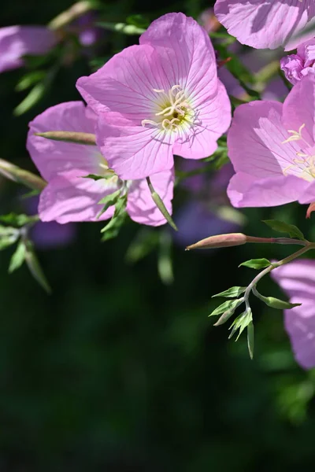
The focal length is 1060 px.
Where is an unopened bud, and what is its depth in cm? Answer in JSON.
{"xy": [220, 241], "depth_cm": 32.6}
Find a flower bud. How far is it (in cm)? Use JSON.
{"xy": [70, 137], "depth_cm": 34.7}
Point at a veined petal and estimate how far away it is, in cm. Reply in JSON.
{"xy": [126, 84], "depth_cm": 34.2}
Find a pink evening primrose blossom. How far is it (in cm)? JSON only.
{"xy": [159, 100], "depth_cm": 35.3}
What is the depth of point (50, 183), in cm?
37.2
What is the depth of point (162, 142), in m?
0.34
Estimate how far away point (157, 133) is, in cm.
34.9
